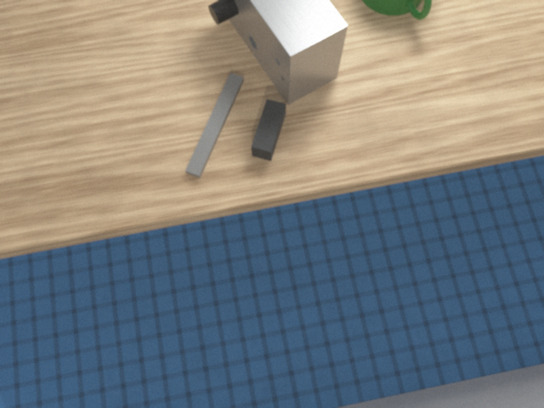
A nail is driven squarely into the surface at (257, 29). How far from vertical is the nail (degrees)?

About 90°.

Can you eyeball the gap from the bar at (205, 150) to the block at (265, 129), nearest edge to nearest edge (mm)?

About 45 mm.

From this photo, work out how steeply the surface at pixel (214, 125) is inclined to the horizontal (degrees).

About 0°.

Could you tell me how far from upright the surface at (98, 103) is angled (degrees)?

About 90°.

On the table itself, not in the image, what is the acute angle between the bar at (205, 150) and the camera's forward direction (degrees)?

About 22°.

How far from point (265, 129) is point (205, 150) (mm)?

About 82 mm.

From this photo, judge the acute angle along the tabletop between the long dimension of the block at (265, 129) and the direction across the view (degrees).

About 74°.

